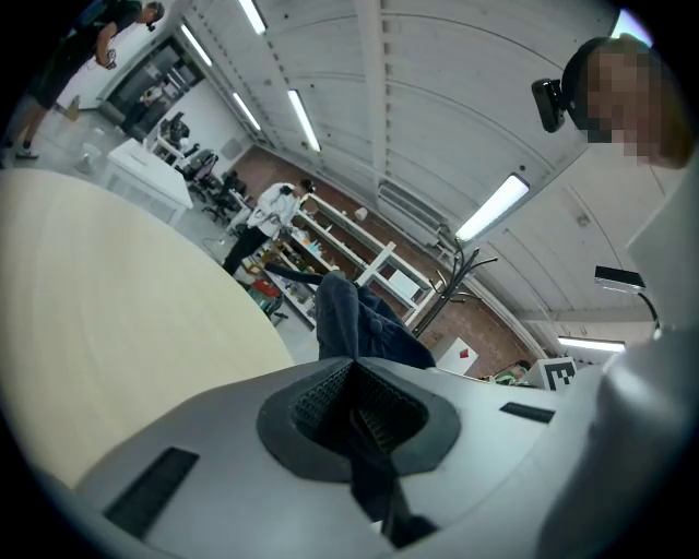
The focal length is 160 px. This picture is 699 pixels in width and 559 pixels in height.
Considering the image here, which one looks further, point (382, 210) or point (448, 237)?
point (382, 210)

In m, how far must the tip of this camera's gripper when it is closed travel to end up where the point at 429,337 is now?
3.316

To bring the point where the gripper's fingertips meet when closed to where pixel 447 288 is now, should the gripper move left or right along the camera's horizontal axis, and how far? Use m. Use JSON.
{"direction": "right", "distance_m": 0.543}

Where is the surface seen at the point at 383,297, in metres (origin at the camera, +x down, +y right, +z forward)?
(0.403, 0.592, 3.084)

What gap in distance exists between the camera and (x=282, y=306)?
101.51 inches

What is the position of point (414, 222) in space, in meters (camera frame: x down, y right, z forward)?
(-0.945, 1.076, 2.710)

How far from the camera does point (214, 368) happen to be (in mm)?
251

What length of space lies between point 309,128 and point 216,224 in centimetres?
275.3

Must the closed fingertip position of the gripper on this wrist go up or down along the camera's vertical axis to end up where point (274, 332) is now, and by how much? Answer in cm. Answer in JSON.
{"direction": "down", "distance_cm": 14.6}

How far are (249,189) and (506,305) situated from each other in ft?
23.146

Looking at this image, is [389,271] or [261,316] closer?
[261,316]

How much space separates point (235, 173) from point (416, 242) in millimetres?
4249

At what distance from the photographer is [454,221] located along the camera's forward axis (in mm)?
2151

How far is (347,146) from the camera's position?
2624 mm

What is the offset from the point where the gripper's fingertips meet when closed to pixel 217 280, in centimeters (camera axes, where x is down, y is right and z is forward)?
(-4.0, -49.8, 39.6)

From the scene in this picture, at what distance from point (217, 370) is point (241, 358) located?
79 mm

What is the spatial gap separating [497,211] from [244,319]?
80.97 inches

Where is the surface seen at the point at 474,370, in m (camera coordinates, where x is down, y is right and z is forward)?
(1.903, 2.448, 2.617)

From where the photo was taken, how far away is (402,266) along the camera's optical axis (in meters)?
2.713

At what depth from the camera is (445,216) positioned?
7.711 ft

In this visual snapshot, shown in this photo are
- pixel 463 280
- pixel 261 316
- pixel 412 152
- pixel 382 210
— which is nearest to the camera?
pixel 261 316

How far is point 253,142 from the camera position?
12.546 feet

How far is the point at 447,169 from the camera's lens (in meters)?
1.685

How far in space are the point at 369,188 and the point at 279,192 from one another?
93.23 inches

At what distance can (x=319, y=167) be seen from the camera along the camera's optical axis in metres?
3.832

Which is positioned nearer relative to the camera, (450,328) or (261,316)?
(261,316)

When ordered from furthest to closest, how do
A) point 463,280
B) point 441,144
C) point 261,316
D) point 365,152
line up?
1. point 463,280
2. point 365,152
3. point 441,144
4. point 261,316
